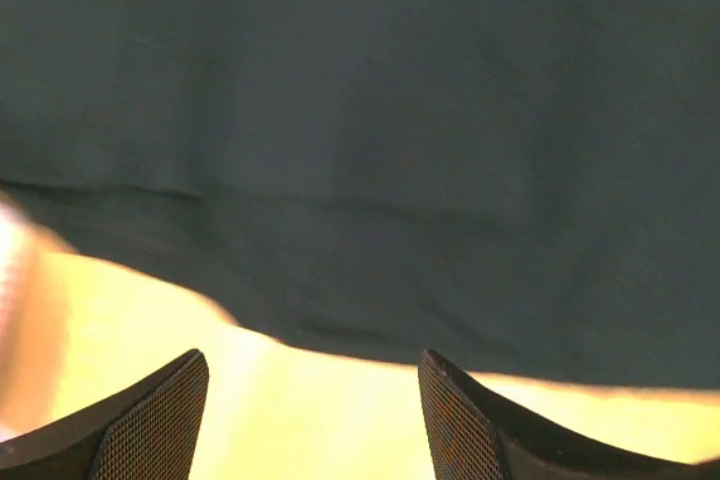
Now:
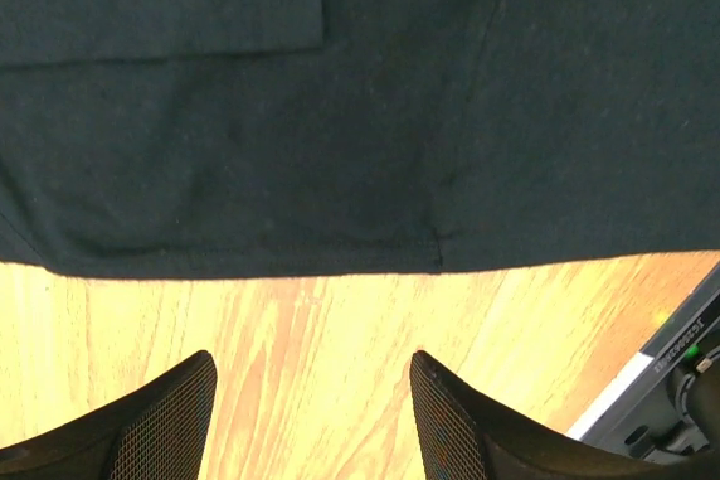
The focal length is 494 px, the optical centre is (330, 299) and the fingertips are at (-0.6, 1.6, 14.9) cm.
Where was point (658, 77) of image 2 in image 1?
out of view
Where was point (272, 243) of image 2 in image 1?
[441, 341]
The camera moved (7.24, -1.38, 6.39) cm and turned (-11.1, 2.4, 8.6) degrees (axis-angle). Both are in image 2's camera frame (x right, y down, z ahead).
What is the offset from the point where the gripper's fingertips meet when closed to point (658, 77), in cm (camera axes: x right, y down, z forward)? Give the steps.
Same point in image 1: out of view, so can't triangulate
Estimated depth ≈ 16.9 cm
Right of the camera ≈ 11.4 cm
Down from the camera ≈ -7.7 cm
From the fingertips = (right, down, depth) - fingertips = (11.4, -7.7, 16.9) - (-0.6, 1.6, 14.9) = (12.0, -9.3, 2.0) cm
Is that point where the fingertips would close? no
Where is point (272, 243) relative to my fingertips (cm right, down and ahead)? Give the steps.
Same point in image 1: (441, 341)
Lens distortion: small
Corrected for the turn = (441, 341) rotated by (11.1, -2.4, -8.6) degrees = (418, 230)
Shift in x = 418 - 272 = 146 px
Pixels from centre = 418 - 330 = 88 px
Depth = (focal length · move right - pixels from centre · move ahead) / shift = (494 · 7.24 - 88 · 6.39) / 146 = (3576.56 - 562.32) / 146 = 3014.24 / 146 = 20.6 cm
Right of the camera = (x - centre x) · depth / focal length = (272 - 330) · 20.6 / 494 = -2.4 cm
Down from the camera = (y - centre y) · depth / focal length = (243 - 299) · 20.6 / 494 = -2.3 cm
From the fingertips = (right, down, depth) - fingertips = (-2.4, -2.3, 20.6) - (-0.6, 1.6, 14.9) = (-1.8, -3.9, 5.7) cm
Is that point where the fingertips would close? no
